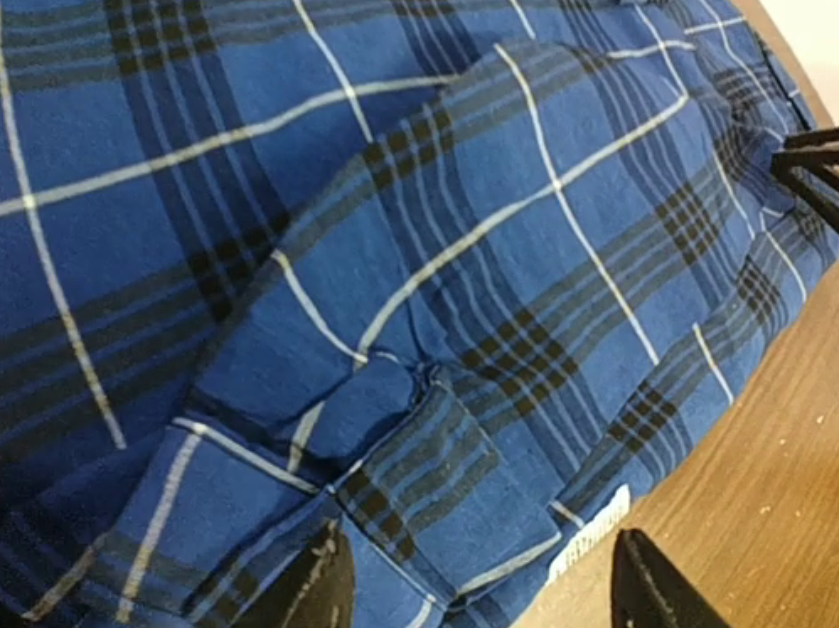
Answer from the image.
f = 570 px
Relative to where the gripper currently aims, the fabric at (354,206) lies 4.1 centimetres to the left and 3.1 centimetres up.
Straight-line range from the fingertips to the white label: 13.4 centimetres.
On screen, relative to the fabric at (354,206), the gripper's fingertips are lower.
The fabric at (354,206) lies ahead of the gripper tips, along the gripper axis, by 10.5 centimetres.
